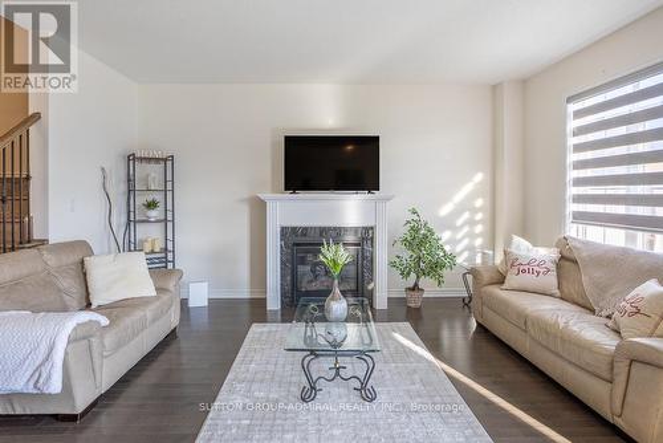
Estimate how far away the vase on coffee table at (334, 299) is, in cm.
301.6
